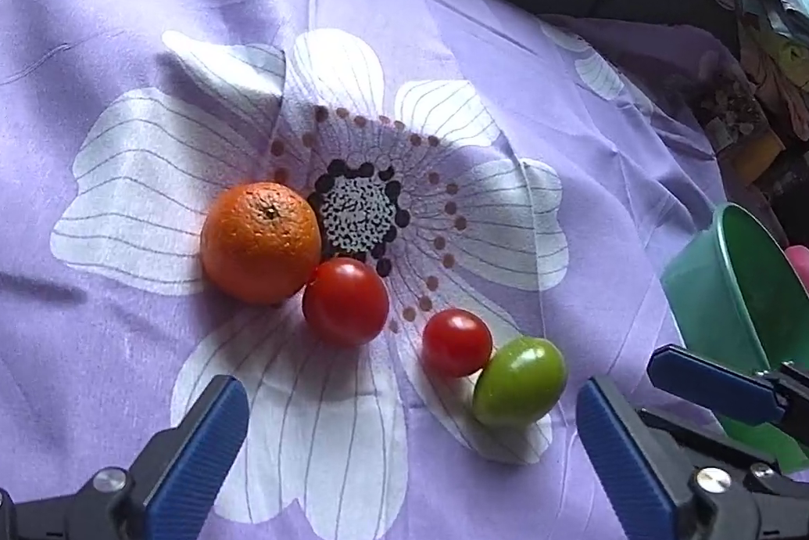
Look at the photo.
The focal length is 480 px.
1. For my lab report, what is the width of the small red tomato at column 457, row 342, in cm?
Somewhere near 2.8 centimetres.
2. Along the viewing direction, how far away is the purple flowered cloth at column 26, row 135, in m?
About 0.130 metres from the camera.
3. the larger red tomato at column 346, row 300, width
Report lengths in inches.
1.2 inches
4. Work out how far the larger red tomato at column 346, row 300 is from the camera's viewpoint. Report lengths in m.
I'd estimate 0.161 metres.
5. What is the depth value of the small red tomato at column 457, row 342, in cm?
About 18.1 centimetres from the camera.
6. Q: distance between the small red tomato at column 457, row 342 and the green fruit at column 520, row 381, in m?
About 0.029 metres.
